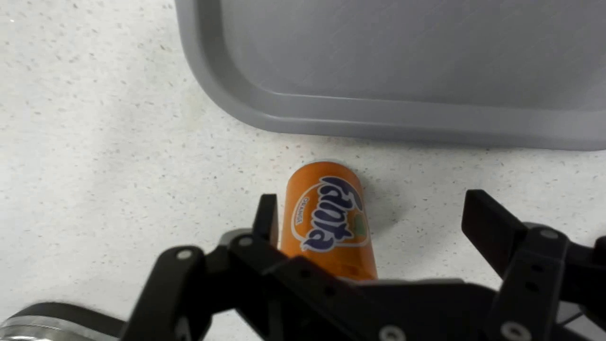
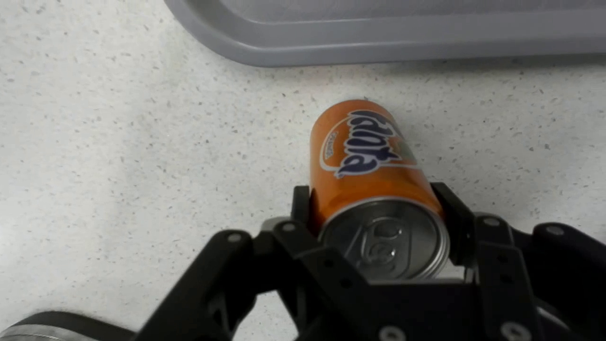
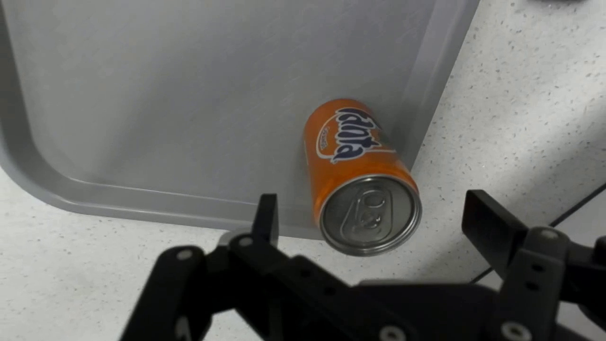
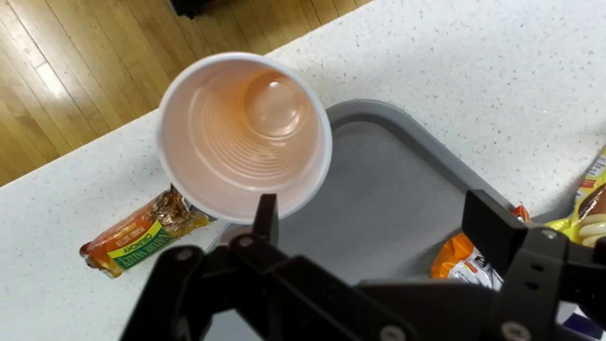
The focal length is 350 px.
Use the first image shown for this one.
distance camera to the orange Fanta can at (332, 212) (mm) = 204
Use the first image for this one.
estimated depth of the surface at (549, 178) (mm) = 257
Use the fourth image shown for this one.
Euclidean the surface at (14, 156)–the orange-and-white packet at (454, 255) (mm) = 1601
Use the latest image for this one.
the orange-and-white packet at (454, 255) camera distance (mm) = 294
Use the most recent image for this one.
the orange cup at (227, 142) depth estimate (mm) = 243
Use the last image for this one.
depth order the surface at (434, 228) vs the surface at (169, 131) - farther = surface at (434, 228)
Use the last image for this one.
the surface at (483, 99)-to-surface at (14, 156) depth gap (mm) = 1031
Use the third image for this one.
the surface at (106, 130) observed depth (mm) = 257
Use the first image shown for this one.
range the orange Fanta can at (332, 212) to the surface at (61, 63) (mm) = 193
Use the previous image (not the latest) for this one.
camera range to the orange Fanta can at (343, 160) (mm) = 181
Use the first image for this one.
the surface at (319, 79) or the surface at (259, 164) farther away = surface at (259, 164)
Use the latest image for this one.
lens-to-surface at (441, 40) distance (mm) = 266
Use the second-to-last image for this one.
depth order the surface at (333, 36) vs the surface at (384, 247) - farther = surface at (333, 36)
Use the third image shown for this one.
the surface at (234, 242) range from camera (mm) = 112
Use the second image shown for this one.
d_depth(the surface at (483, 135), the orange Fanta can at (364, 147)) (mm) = 68
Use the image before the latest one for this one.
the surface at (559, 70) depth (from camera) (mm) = 255
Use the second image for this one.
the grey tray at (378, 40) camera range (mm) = 182
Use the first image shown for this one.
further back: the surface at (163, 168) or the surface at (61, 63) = surface at (163, 168)
